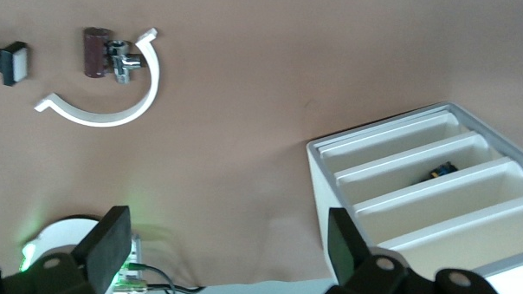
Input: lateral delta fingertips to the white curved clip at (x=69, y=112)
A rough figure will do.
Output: 0.25m left or so.
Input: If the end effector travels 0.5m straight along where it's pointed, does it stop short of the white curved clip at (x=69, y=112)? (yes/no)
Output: no
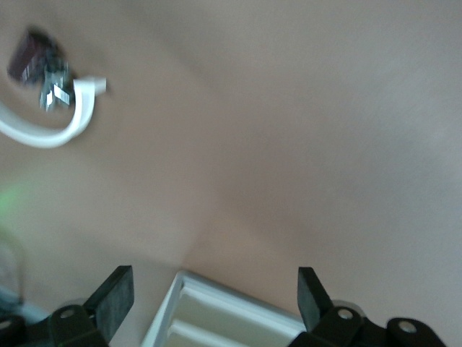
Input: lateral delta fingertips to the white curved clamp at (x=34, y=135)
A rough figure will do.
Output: 0.25m left or so.
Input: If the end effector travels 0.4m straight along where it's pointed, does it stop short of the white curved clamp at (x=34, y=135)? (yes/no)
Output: no
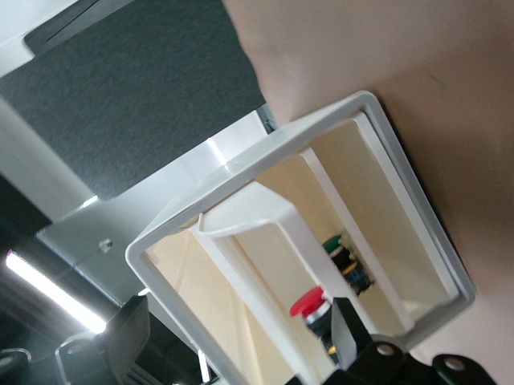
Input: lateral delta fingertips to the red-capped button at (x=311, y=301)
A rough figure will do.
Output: 0.06m right or so.
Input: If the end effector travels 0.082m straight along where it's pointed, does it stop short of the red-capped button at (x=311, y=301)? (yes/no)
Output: yes
